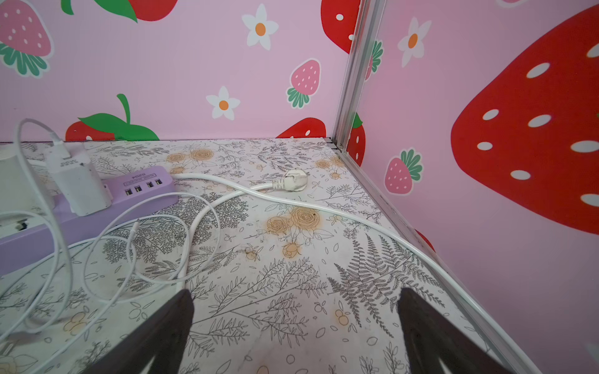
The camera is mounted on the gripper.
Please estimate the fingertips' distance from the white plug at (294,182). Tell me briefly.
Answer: That's about 223 millimetres.
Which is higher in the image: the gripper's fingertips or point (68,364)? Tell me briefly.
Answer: In the image, the gripper's fingertips appear higher than point (68,364).
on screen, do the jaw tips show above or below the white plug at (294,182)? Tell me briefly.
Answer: The jaw tips appear below the white plug at (294,182) in the camera image.
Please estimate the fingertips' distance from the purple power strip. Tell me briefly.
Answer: That's about 261 millimetres.
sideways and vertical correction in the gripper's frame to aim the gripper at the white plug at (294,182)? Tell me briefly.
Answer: It's 1 millimetre right and 55 millimetres down.
